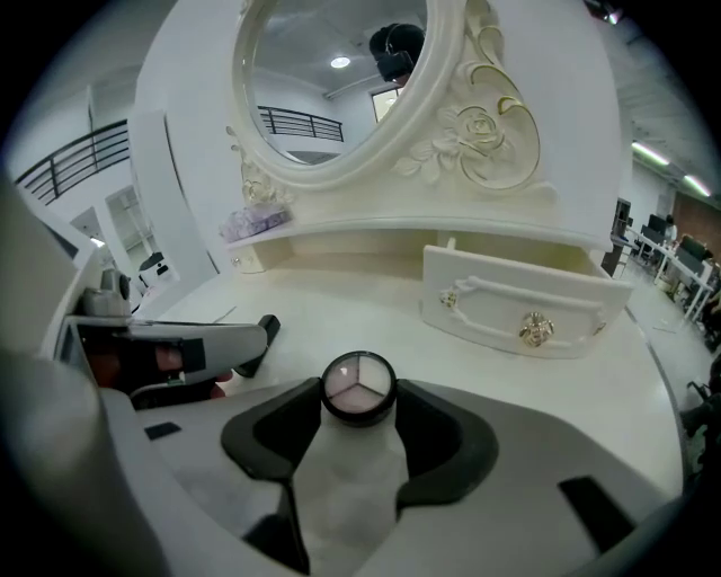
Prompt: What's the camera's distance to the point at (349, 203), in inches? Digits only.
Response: 11.7

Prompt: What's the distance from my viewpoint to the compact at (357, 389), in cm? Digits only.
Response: 9.7

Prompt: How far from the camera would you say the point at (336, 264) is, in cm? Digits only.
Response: 32.4

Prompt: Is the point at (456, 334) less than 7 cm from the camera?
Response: Nope.

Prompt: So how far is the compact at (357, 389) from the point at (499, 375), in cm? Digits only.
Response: 10.6

